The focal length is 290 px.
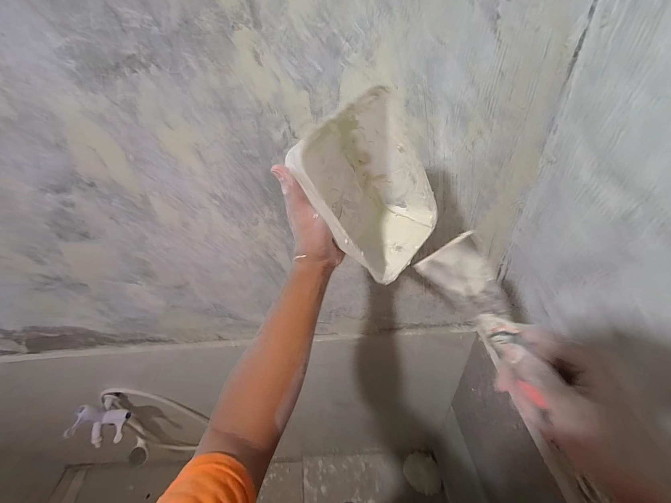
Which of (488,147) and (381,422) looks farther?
(381,422)

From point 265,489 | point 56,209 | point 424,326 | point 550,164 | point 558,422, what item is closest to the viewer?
point 558,422

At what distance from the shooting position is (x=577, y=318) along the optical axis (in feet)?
1.308

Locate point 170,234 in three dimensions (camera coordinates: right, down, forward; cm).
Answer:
(-28.8, -3.0, 50.8)

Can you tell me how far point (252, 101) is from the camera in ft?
1.197

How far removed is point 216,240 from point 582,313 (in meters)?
0.572

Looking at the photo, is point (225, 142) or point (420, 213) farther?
point (225, 142)

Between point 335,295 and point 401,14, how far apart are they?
0.468 m

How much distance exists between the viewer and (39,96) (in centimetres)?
36.2

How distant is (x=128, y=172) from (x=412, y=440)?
1.527 m

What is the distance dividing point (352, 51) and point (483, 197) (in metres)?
0.288

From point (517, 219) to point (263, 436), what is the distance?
0.490 meters

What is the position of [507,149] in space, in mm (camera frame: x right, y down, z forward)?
(240, -143, 405)

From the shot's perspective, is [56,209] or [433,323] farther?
[433,323]

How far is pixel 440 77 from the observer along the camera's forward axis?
1.145 ft

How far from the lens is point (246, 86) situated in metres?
0.354

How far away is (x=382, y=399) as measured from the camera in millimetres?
1458

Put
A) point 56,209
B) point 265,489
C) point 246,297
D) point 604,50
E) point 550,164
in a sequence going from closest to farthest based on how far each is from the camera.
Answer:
point 604,50 → point 550,164 → point 56,209 → point 246,297 → point 265,489

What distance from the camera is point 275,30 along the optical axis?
318 mm

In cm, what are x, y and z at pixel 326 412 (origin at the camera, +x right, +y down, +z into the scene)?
(-4.8, 81.7, 147.0)

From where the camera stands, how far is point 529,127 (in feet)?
1.269

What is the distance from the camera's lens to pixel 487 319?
11.12 inches

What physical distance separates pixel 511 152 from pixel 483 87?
10.4cm
